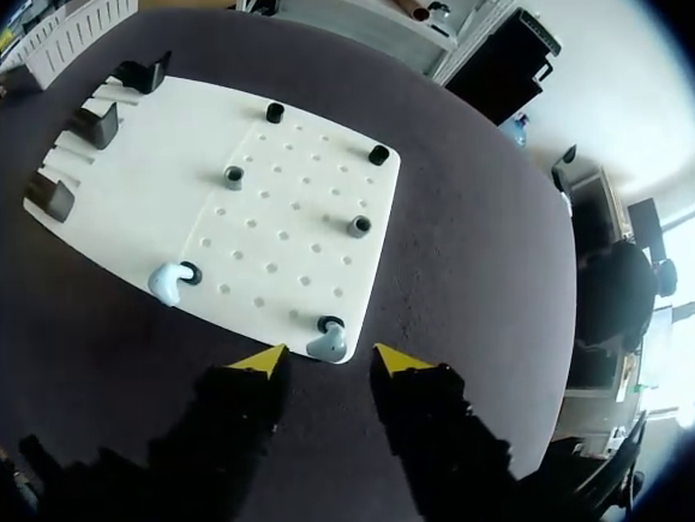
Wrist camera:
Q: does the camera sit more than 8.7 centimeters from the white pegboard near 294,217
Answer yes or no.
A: yes
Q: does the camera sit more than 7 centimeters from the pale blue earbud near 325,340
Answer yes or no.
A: yes
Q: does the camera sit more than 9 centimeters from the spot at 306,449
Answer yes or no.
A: yes
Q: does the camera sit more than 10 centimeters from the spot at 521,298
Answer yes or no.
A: yes
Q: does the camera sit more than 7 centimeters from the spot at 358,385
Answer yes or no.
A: yes
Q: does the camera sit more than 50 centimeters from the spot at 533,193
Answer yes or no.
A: no
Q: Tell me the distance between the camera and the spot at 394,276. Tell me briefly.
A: That's 17.0 centimeters.
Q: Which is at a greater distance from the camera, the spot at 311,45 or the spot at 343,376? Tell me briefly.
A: That's the spot at 311,45.
